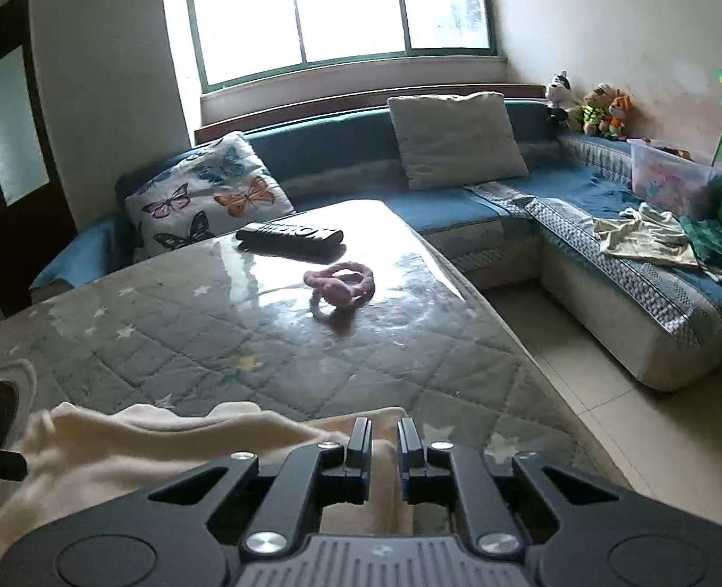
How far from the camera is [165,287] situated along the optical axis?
1.490 ft

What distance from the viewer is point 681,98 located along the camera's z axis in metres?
1.106

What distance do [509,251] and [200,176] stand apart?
1.268 meters

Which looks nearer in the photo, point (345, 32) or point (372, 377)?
point (372, 377)

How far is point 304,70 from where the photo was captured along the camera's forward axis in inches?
87.26

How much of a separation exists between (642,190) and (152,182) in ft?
6.719

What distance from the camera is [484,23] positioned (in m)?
2.312

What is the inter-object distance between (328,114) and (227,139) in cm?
61.0

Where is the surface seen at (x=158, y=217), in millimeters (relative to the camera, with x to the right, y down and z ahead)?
(-803, -317, 1409)

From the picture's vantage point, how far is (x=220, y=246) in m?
0.536

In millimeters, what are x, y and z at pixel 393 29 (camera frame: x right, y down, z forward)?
(194, -1827, 2275)

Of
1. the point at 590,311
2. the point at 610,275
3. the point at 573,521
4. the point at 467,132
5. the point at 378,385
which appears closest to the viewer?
the point at 573,521

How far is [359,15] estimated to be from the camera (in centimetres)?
219.3

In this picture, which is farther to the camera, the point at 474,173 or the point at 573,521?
the point at 474,173

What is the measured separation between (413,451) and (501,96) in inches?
79.38

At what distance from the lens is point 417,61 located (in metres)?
2.289

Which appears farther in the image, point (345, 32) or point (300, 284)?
point (345, 32)

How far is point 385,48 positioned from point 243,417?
9.123 feet

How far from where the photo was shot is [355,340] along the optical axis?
0.300m

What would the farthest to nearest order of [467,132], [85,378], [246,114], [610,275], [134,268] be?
1. [246,114]
2. [467,132]
3. [610,275]
4. [134,268]
5. [85,378]

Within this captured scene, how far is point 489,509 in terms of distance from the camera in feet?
0.200

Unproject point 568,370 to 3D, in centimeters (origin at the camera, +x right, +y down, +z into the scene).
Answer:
(64.2, 22.9, 108.7)

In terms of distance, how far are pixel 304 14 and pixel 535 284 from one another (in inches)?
87.11
